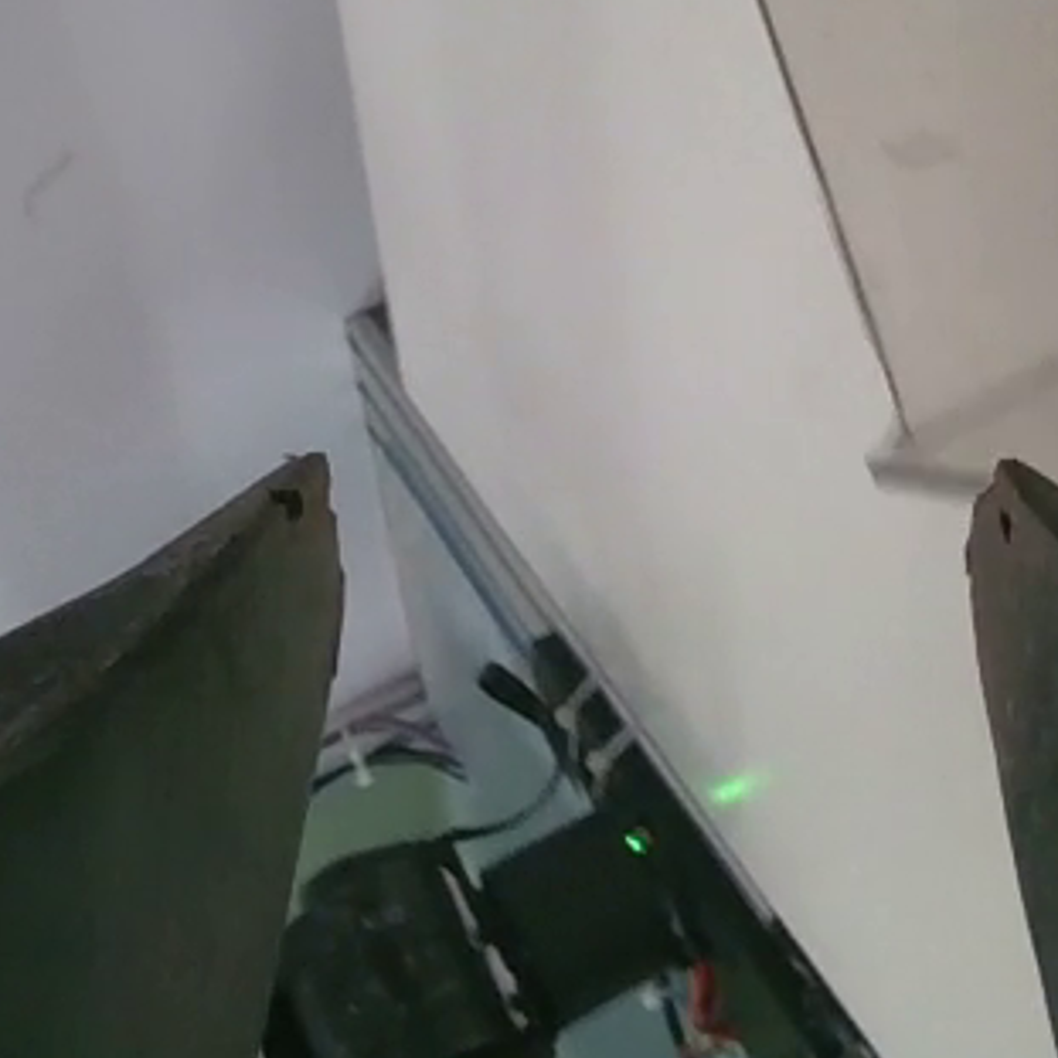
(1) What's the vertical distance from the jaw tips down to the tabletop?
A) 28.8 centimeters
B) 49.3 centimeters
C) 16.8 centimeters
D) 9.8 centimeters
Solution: D) 9.8 centimeters
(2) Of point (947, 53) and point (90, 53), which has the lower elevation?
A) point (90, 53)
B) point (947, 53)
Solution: B) point (947, 53)
